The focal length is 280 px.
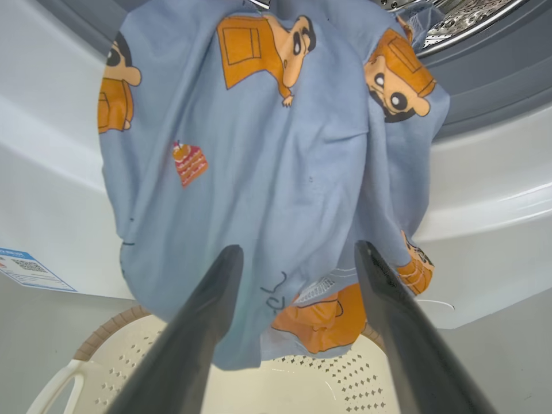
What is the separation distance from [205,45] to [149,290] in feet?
0.38

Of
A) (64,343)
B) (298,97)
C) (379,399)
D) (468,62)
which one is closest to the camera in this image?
(298,97)

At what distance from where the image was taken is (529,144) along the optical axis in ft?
0.48

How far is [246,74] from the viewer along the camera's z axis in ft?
0.41

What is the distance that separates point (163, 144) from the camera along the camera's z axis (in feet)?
0.43

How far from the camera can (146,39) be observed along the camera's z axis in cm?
13.0

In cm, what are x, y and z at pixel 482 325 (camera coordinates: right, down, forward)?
(34.5, 20.0, 43.9)

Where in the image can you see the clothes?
[261, 167]

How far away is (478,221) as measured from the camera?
0.628ft

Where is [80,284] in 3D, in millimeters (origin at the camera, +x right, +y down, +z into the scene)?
(-230, 92, 352)

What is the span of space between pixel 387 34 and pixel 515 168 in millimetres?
117

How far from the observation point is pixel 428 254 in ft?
0.73

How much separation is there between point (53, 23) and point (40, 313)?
39.8 cm

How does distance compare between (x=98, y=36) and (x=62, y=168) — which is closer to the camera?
(x=98, y=36)

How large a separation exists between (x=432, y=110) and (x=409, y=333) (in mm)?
118

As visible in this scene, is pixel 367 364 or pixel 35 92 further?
pixel 367 364

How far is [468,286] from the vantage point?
0.888 feet

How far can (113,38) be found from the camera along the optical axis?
0.14 meters
